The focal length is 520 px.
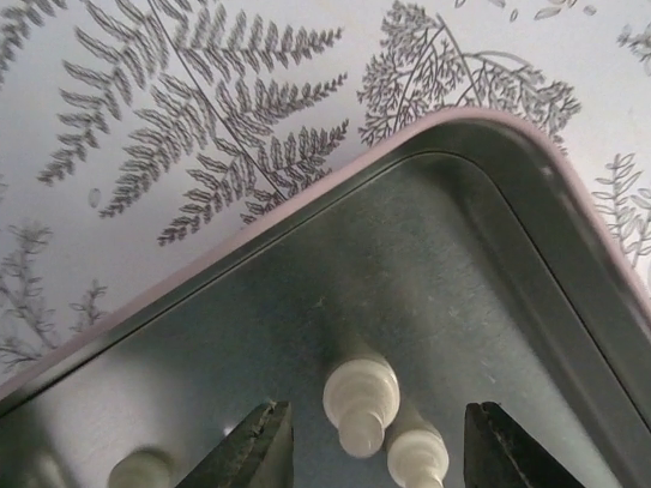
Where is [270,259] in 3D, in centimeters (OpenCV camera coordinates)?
(-1.5, 0.4, 14.2)

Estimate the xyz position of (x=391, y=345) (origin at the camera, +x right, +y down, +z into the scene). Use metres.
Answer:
(0.018, 0.028, 0.140)

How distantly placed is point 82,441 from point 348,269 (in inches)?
3.49

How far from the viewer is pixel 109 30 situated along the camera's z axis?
14.9 cm

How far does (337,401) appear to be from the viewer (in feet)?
0.440

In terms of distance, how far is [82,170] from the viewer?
0.151m

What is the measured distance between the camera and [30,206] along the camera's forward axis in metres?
0.152

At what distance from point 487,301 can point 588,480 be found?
0.057 m

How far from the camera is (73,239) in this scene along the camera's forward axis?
15.2cm

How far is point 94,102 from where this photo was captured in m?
0.150

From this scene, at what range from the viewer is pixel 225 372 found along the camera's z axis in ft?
0.475

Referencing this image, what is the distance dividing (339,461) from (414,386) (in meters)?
0.029

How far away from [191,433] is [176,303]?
0.036 m

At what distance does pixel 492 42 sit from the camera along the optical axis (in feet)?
0.460

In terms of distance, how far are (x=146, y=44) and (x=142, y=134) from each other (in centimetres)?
2.5

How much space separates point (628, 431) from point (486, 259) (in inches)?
2.43

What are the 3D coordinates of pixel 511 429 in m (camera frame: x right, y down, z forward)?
(0.028, 0.028, 0.075)

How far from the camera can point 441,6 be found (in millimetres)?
141
